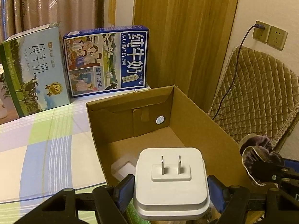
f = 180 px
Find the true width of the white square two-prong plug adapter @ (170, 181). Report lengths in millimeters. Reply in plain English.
In reality, the white square two-prong plug adapter @ (170, 181) is 53 mm wide.
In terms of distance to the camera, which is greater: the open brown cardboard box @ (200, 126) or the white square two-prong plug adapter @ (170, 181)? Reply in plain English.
Ranking the open brown cardboard box @ (200, 126) and the white square two-prong plug adapter @ (170, 181) by depth, the farther comes out as the open brown cardboard box.
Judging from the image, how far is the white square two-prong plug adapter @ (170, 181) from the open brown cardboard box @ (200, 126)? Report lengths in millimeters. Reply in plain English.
The white square two-prong plug adapter @ (170, 181) and the open brown cardboard box @ (200, 126) sit about 256 mm from each other.
